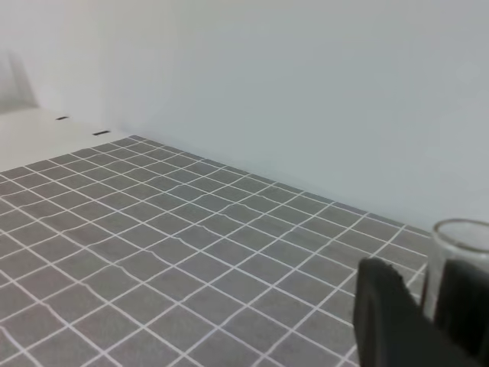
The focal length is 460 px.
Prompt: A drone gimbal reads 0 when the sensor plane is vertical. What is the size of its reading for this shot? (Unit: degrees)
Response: 22 degrees

